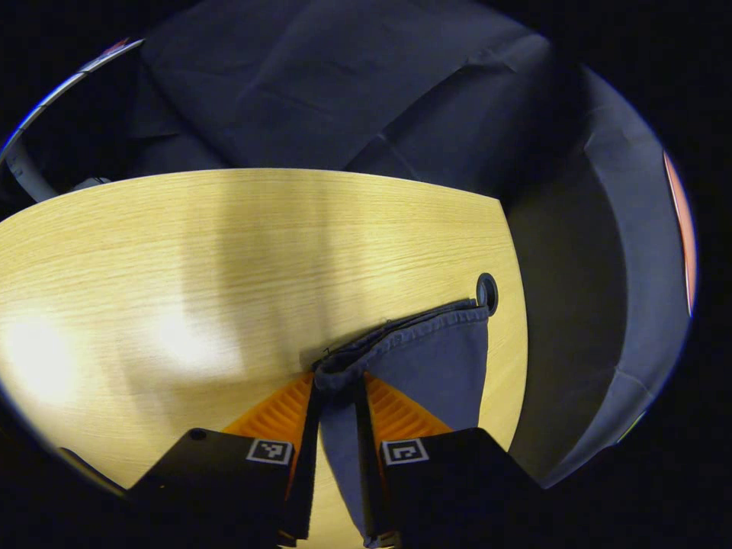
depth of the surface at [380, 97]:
30.5 cm
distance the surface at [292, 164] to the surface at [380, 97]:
25.8 cm
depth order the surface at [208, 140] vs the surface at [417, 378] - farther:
The surface at [208, 140]
